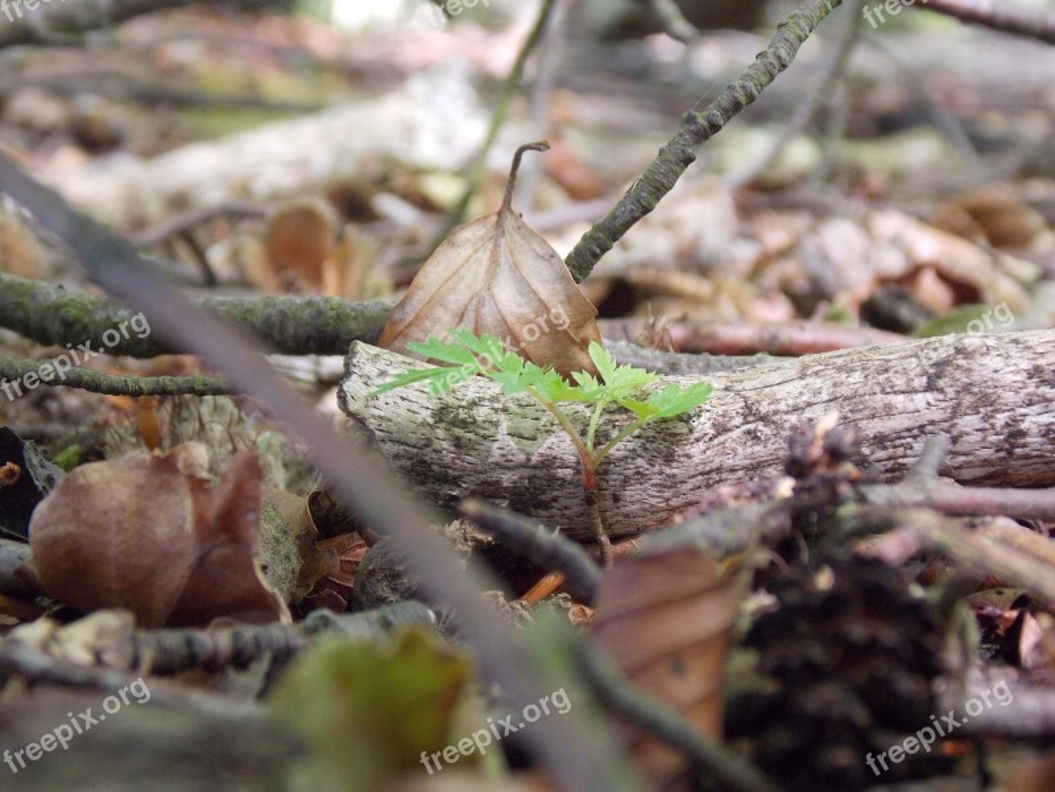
Operator: would the small green sprout be more than 2 centimeters across
Robot: yes
Operator: Tell me the distance from the camera to the small green sprout. [centimetres]
Robot: approx. 25.6 centimeters
Operator: How wide do my fingers need to spread to hold the decaying leaf at 156,539? [centimetres]
Robot: approx. 3.8 centimeters
Operator: The curled brown leaf at 500,293: how wide? [centimetres]
Robot: approx. 4.2 centimeters
Operator: Out of the curled brown leaf at 500,293 and the decaying leaf at 156,539, which is closer in?
Robot: the decaying leaf
Operator: Depth reading at the dark twig at 267,639? [centimetres]
Robot: approx. 22.1 centimeters
